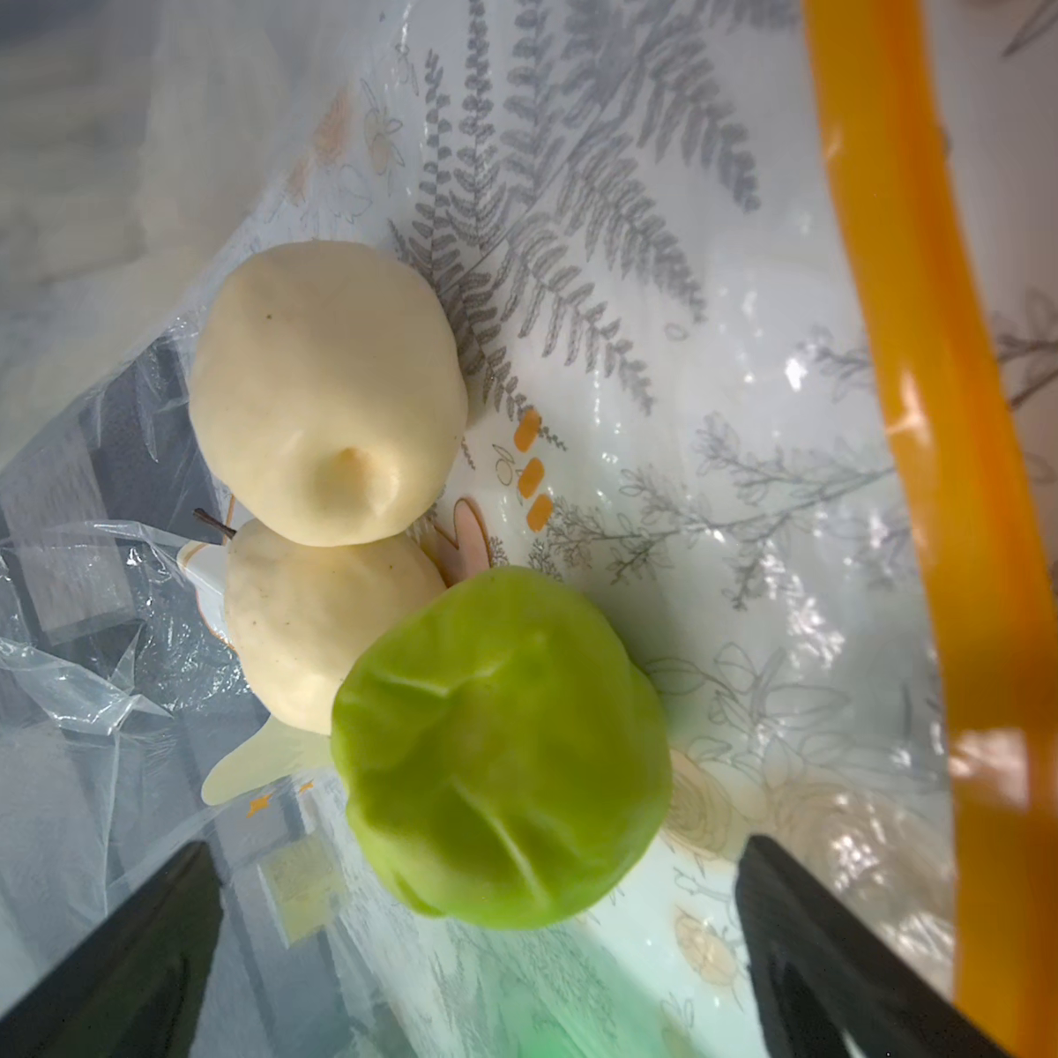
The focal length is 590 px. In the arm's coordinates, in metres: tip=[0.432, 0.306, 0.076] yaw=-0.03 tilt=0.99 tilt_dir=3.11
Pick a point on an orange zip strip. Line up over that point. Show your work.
Orange zip strip: pixel (940, 380)
Going straight down, the gripper lands at: (552, 820)
Offset right in the image: about 0.021 m
Offset up in the image: about 0.070 m
Image right, in the arm's axes = (cos(yaw), sin(yaw)) = (cos(-0.03), sin(-0.03)) = (1.000, -0.030)
Image up, in the arm's axes = (-sin(yaw), cos(yaw)) = (0.030, 1.000)
Move = offset right * image right + offset up * image up = 0.021 * (1.000, -0.030) + 0.070 * (0.030, 1.000) = (0.023, 0.069) m
Target = tip + move = (0.432, 0.306) + (0.023, 0.069) = (0.455, 0.375) m
Distance to move = sqrt(0.023^2 + 0.069^2) = 0.073 m
Lined up before moving (within 0.02 m)? 0.073 >= 0.02, so no
